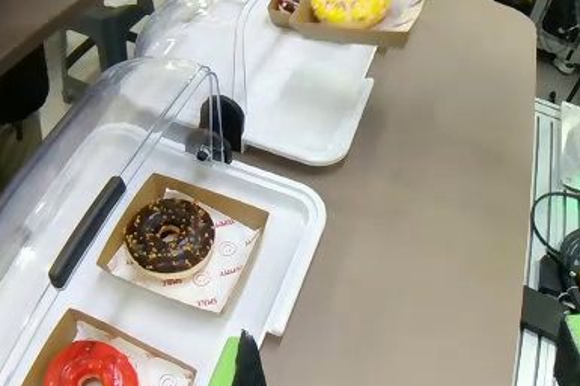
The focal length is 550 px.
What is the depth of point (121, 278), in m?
0.505
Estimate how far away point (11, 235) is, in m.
0.339
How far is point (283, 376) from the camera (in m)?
0.503
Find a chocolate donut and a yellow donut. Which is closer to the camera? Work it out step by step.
Chocolate donut: pixel (169, 235), depth ≈ 53.7 cm
Yellow donut: pixel (347, 0), depth ≈ 61.3 cm
Depths: 53.7 < 61.3
Closer: chocolate donut
